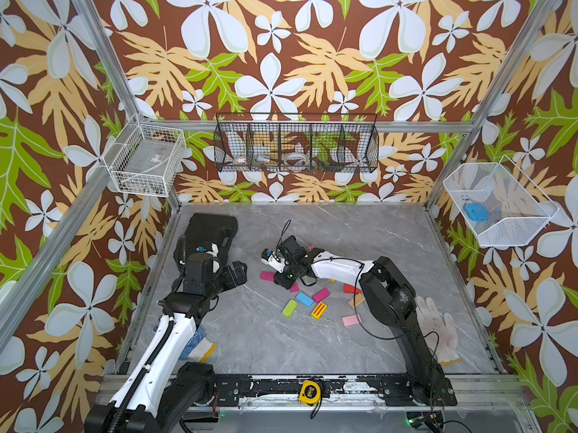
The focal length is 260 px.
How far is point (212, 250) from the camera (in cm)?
74.9
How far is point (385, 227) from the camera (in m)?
1.150
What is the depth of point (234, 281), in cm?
72.8
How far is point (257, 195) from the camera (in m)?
1.235
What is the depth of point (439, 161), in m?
1.095
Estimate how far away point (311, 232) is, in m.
1.131
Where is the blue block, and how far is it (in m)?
(306, 300), 0.922 m
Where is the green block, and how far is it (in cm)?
(287, 311), 90.2 cm
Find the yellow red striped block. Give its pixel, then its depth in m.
(319, 310), 0.900 m
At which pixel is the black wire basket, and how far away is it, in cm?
(262, 143), 101.6 cm
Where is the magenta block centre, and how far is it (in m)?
(322, 294), 0.949 m
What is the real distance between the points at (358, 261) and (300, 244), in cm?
47.5
